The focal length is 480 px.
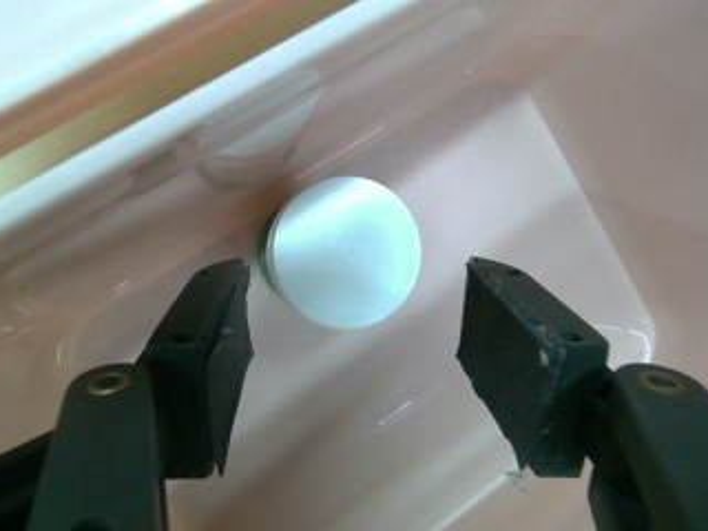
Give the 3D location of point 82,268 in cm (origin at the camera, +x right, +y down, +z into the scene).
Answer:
(-9.4, 0.1, 15.9)

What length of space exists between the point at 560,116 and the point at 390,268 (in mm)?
116

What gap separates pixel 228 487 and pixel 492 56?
0.192 metres

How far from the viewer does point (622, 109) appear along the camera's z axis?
0.173 meters

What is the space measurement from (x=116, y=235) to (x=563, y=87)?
17.4 centimetres

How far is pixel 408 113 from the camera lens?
0.186m

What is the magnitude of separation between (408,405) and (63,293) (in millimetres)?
134

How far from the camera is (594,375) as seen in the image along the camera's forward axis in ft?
0.238

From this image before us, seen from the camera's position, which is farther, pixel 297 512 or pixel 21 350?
pixel 297 512

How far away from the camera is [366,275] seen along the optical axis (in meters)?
0.126

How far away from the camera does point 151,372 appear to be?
0.226ft

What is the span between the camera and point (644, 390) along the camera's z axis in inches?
2.64

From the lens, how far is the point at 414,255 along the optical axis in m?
0.130

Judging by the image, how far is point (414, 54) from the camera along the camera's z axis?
0.599 ft

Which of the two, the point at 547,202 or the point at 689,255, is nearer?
the point at 689,255

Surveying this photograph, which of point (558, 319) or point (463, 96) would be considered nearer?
point (558, 319)

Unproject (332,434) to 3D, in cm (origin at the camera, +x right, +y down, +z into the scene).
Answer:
(-0.8, 6.4, 18.2)
